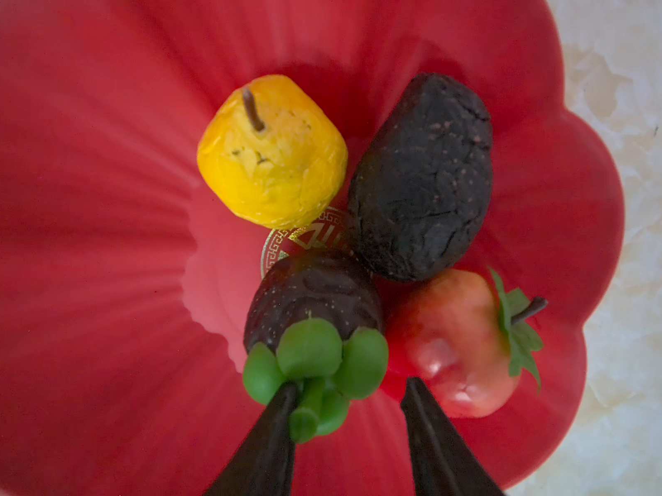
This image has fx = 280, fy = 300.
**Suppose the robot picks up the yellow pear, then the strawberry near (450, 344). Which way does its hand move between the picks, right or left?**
Right.

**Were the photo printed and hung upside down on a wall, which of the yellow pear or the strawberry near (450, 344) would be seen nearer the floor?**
The yellow pear.

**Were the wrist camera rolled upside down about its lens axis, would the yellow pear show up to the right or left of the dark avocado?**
Right.

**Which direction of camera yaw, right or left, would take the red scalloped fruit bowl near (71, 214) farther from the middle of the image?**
Right.

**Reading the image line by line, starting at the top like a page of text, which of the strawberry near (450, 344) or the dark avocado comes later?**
The strawberry.

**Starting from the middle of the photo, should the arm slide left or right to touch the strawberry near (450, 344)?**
Right.

